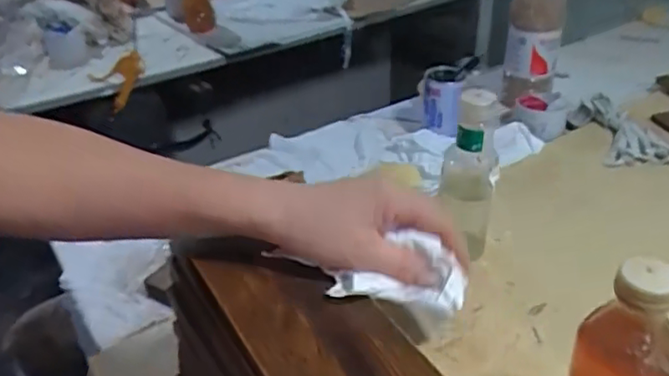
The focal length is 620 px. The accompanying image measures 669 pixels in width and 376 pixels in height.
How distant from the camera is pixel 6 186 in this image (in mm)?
400

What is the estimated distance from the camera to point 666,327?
42.5 cm

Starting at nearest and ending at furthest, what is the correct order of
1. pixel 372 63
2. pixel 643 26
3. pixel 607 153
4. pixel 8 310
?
pixel 607 153
pixel 643 26
pixel 8 310
pixel 372 63

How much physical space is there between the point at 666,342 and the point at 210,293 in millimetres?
313

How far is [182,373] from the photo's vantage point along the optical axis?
20.26 inches

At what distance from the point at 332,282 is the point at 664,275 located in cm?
22.0

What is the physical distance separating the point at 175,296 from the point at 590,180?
2.158 ft

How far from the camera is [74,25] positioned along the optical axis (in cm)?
138.0

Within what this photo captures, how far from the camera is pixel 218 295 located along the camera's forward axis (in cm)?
39.8

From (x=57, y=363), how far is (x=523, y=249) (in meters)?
1.14

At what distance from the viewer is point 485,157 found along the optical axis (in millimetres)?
678

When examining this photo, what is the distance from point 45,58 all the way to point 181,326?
40.74 inches

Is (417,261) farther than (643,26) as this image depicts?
No

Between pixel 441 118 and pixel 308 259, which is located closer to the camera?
pixel 308 259

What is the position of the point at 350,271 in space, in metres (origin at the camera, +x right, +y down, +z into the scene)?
(0.011, 0.054, 0.402)

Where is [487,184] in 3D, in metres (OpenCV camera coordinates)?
(0.171, -0.004, 0.690)

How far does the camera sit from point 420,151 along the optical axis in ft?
3.05

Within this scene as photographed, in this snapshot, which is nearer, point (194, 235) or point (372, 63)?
point (194, 235)

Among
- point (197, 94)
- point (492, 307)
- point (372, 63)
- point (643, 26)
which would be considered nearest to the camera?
point (492, 307)

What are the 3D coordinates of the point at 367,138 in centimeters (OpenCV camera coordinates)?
(5.8, -8.8, 109.0)

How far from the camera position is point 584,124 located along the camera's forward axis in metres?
1.01

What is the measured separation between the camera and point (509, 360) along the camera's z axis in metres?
0.61

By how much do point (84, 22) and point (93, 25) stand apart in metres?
0.03
